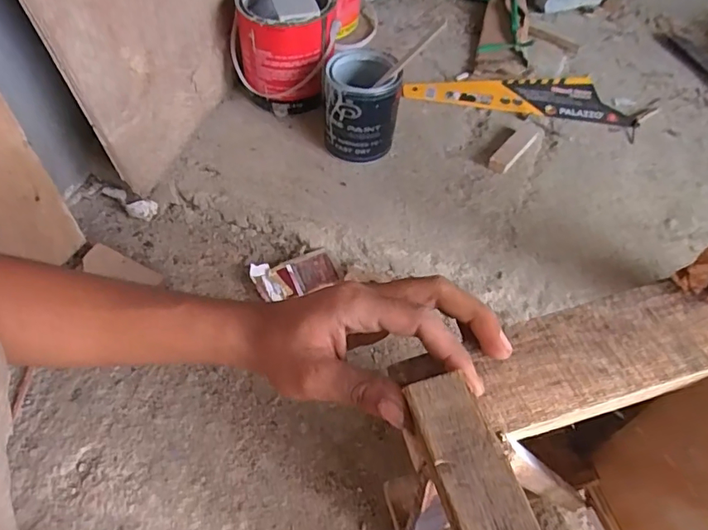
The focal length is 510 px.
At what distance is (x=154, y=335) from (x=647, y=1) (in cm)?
123.1

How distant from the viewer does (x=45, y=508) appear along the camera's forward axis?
0.509 metres

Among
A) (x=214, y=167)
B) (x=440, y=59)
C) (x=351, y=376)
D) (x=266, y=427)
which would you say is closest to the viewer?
(x=351, y=376)

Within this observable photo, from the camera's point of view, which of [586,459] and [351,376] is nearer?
[351,376]

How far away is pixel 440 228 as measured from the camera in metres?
0.717

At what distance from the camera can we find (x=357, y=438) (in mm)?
590

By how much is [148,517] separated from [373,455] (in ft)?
0.838

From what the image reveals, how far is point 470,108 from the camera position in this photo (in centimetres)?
88.5

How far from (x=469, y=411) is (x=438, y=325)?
0.153 ft

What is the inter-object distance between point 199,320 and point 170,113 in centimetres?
53.2

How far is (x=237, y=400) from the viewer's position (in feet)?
1.963

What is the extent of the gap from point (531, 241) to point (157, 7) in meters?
0.598

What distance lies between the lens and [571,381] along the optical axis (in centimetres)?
27.0

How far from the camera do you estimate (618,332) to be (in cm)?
28.3

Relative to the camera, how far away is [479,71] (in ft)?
3.108

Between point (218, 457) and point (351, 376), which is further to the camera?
point (218, 457)

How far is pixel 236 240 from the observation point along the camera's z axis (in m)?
0.730

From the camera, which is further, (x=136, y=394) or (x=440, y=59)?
(x=440, y=59)

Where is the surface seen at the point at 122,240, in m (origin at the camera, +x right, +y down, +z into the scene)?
(-0.346, -0.036, 0.718)

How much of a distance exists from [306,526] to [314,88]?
2.071ft

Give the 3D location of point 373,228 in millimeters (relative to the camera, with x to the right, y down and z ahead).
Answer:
(22, -50, 708)

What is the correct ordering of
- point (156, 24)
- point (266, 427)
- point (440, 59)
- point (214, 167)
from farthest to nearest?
point (440, 59) > point (214, 167) > point (156, 24) > point (266, 427)

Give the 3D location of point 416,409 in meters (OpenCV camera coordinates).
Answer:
(0.028, 0.069, 0.243)
